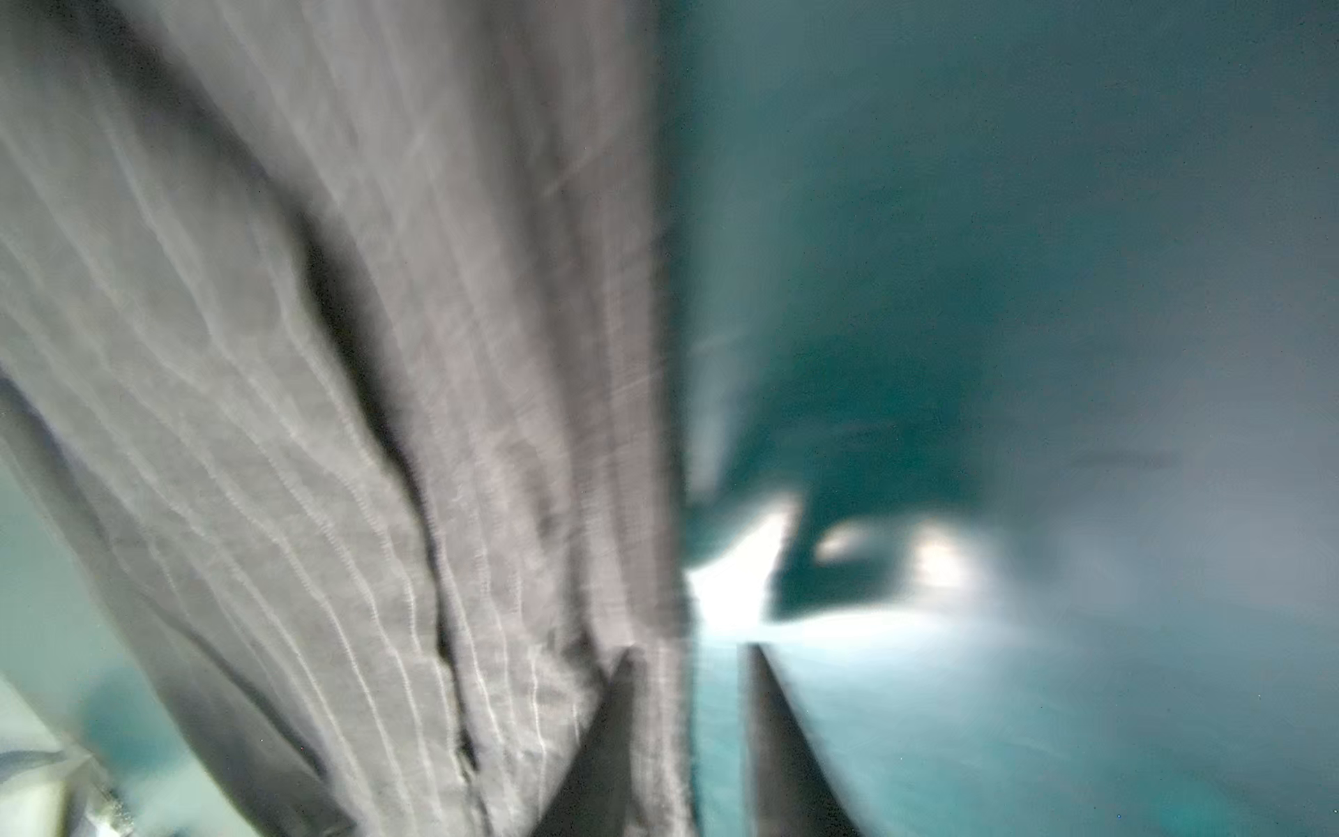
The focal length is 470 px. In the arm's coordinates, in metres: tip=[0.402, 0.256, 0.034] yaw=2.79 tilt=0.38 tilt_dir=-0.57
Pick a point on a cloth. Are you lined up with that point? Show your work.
Cloth: pixel (346, 423)
Going straight down, the gripper lands at: (698, 613)
Gap right in the image ≈ -0.079 m
Gap up in the image ≈ 0.039 m
Image right, in the arm's axes = (cos(yaw), sin(yaw)) = (cos(2.79), sin(2.79)) = (-0.939, 0.344)
Image up, in the arm's axes = (-sin(yaw), cos(yaw)) = (-0.344, -0.939)
Move = gap right × image right + gap up × image up = -0.079 × (-0.939, 0.344) + 0.039 × (-0.344, -0.939) = (0.061, -0.064) m
Target = tip + move = (0.402, 0.256) + (0.061, -0.064) = (0.463, 0.192) m
Distance to move = √(0.061² + (-0.064)²) = 0.088 m
Lined up (within 0.02 m)? 0.088 ≥ 0.02, so no
